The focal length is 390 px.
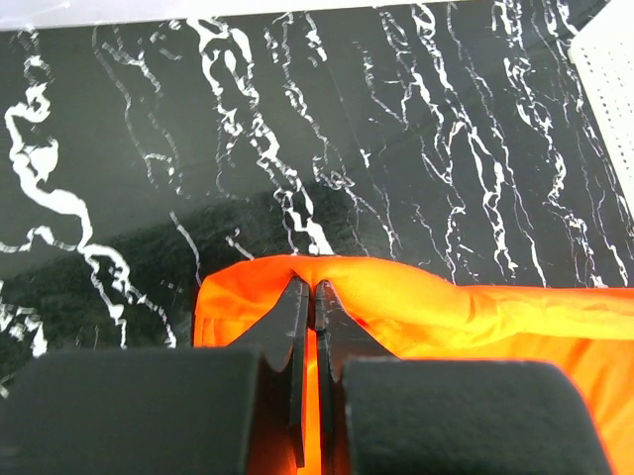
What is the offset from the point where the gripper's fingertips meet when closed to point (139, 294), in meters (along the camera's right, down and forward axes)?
(-0.106, 0.013, 0.081)

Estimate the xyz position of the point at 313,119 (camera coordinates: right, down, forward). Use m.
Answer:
(-0.004, -0.096, 0.303)

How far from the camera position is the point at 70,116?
0.23 m

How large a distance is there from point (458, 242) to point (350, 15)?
22.3cm

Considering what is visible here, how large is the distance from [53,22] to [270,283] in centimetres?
22.0

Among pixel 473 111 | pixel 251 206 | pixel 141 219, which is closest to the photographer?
pixel 141 219

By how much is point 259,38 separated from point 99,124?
13.5 centimetres

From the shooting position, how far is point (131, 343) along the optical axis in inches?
8.83

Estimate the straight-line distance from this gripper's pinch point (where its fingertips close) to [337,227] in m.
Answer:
0.15

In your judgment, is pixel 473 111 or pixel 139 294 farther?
pixel 473 111

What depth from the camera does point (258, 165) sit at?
0.907 ft

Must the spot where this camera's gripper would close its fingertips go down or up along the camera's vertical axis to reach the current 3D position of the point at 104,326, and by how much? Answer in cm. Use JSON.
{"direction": "down", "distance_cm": 3.0}

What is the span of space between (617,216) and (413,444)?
1.873 feet

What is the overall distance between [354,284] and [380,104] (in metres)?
0.23

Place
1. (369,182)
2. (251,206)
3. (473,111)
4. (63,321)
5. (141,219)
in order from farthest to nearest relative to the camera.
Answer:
(473,111) → (369,182) → (251,206) → (141,219) → (63,321)

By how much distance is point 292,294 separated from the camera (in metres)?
0.13

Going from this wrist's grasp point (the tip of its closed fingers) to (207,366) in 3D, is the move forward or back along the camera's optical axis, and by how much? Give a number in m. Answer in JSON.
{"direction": "back", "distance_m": 0.109}

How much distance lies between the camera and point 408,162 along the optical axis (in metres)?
0.34

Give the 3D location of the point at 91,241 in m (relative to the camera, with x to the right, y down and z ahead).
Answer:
(-0.132, 0.000, 0.223)

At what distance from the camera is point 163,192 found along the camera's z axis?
0.806ft

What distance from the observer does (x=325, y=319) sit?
103mm

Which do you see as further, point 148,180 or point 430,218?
point 430,218

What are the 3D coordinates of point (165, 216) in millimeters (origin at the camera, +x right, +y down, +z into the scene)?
(-97, -16, 244)

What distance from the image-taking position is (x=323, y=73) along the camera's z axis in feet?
1.03

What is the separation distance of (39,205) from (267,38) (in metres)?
0.20

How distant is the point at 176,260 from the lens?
242mm
